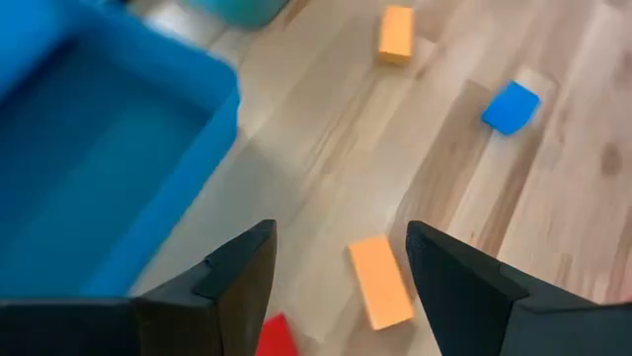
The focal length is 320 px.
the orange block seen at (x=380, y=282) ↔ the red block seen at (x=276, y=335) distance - 8.2 cm
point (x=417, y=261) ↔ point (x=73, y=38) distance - 32.7 cm
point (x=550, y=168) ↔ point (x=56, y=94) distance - 43.6 cm
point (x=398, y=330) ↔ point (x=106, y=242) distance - 22.4 cm
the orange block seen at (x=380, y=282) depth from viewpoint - 23.3 cm
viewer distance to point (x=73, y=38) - 26.9 cm
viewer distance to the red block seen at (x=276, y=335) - 21.9 cm
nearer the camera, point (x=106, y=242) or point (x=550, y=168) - Point (x=106, y=242)
